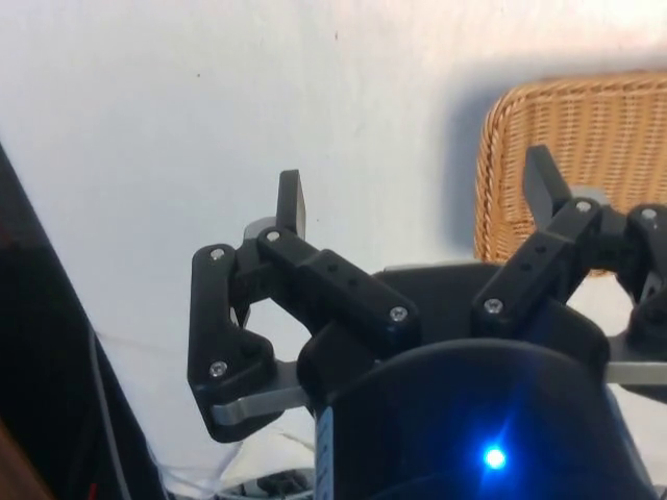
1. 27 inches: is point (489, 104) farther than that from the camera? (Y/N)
N
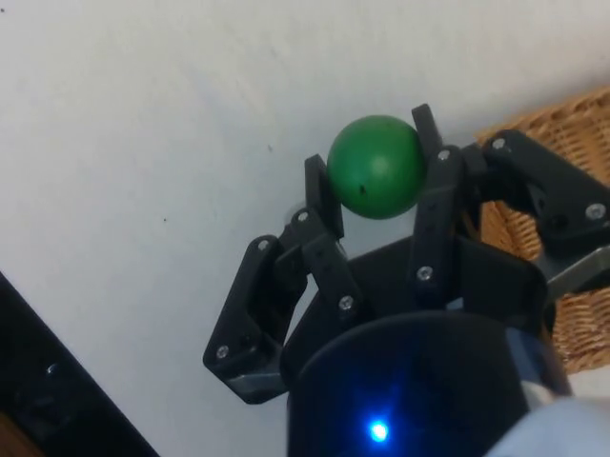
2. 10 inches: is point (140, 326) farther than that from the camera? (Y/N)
Y
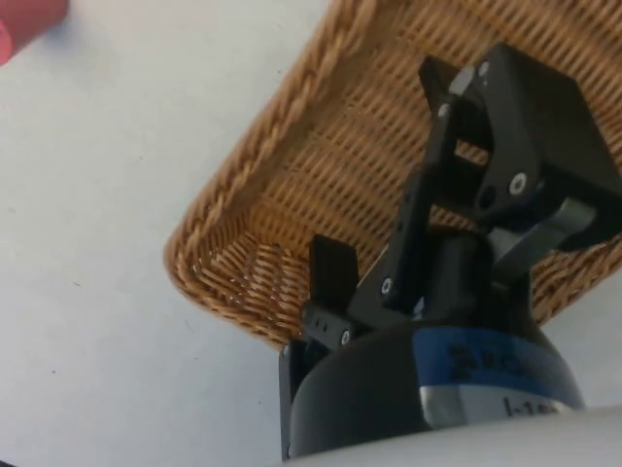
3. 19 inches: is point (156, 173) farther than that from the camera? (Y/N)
N
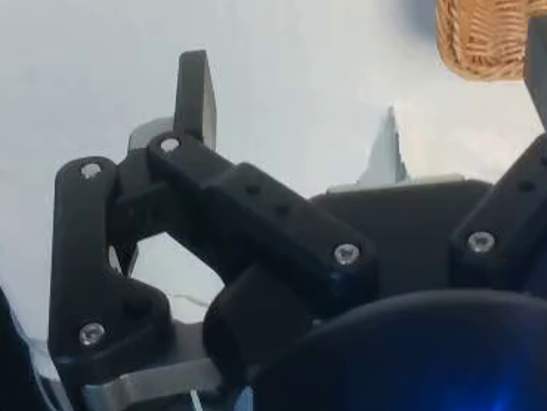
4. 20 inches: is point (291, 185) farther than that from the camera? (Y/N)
Y
